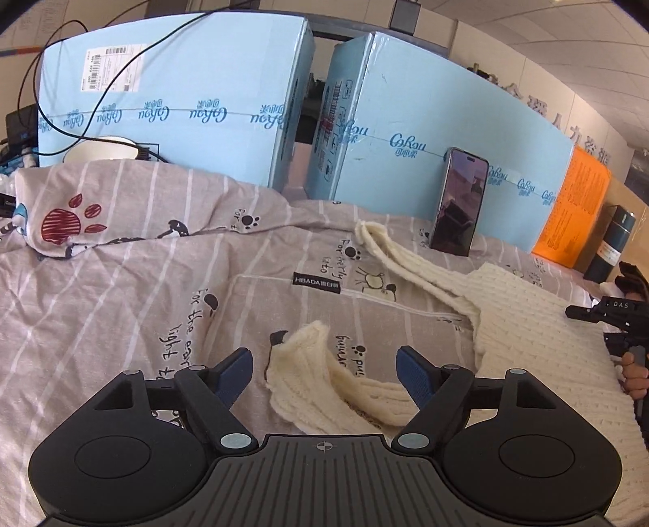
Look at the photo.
Let me know the depth of the surface at (496, 162). Use m.
=> About 0.399 meters.
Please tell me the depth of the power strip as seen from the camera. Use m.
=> There isn't a power strip in this view.
Work out how far the phone is from the camera's viewpoint. Use m.
=> About 0.393 meters.
I'd like to know the distance between the surface at (466, 112) and the cream knit sweater at (540, 336). Use m.
=> About 0.309 meters.
Point to the patterned bedspread.
=> (121, 292)
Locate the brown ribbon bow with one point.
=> I'd need a view that shows the brown ribbon bow, and this one doesn't.
Need depth of the orange box from the camera. Use m.
=> About 0.521 meters.
